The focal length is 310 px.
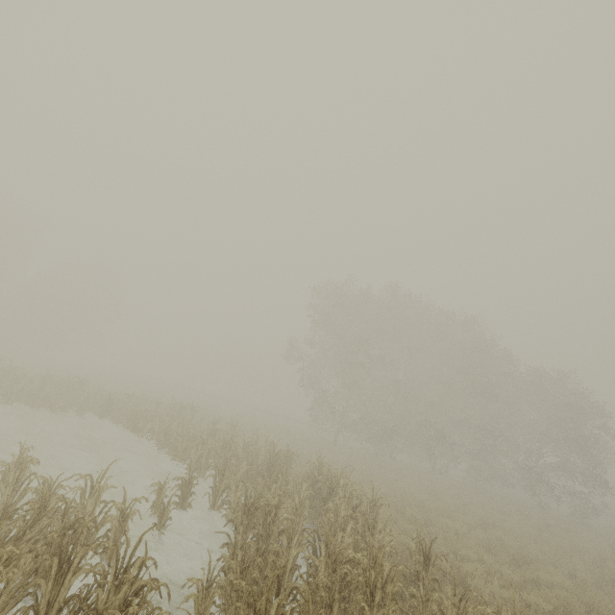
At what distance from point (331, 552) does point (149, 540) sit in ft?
16.9

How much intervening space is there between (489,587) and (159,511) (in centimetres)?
960

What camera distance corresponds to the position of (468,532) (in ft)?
47.6

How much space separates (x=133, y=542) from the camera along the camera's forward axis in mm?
8055

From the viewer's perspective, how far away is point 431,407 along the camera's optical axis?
2825 centimetres

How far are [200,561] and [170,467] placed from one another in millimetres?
7579

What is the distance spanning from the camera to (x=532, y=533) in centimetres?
1577

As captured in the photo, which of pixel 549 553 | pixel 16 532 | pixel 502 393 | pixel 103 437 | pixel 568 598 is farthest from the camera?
pixel 502 393

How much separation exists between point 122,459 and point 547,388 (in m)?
32.0

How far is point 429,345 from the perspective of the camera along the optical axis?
31.8 m

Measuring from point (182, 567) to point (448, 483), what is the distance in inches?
1043

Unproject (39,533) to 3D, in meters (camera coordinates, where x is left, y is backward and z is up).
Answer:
(4.62, -5.30, -3.90)

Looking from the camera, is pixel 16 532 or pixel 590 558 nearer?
pixel 16 532

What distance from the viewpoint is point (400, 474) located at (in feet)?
80.1

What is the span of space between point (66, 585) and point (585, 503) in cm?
3315

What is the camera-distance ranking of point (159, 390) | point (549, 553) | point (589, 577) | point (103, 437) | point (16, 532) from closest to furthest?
point (16, 532)
point (589, 577)
point (549, 553)
point (103, 437)
point (159, 390)

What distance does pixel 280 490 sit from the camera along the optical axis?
10.0m

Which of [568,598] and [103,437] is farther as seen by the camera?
[103,437]

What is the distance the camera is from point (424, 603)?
6.07 meters

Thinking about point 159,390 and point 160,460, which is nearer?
point 160,460

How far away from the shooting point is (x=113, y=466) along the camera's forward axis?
13.1 metres
